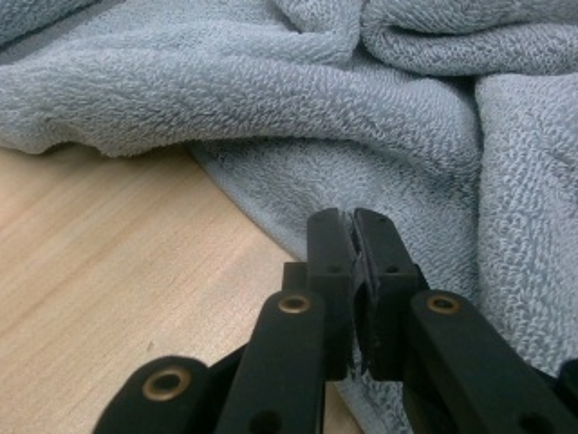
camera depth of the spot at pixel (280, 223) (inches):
4.3
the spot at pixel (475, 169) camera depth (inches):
4.9
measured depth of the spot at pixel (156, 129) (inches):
4.0
